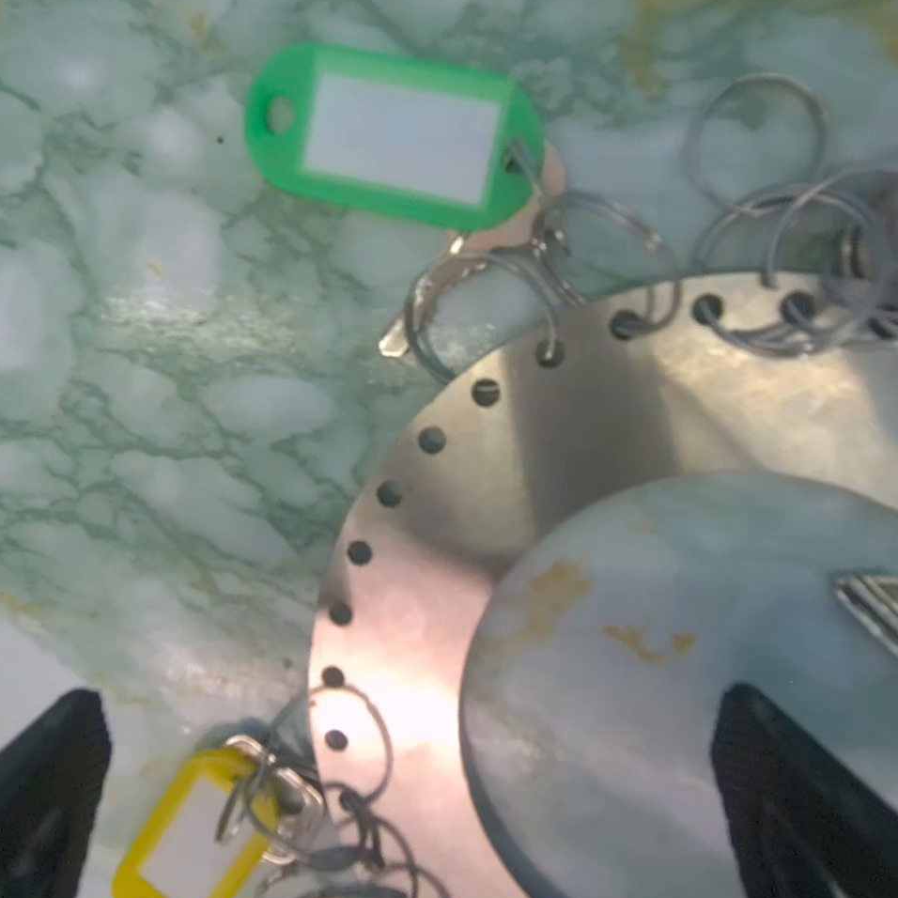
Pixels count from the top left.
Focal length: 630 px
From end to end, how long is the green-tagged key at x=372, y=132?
4.4 cm

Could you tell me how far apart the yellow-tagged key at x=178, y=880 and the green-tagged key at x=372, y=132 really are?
14.2 cm

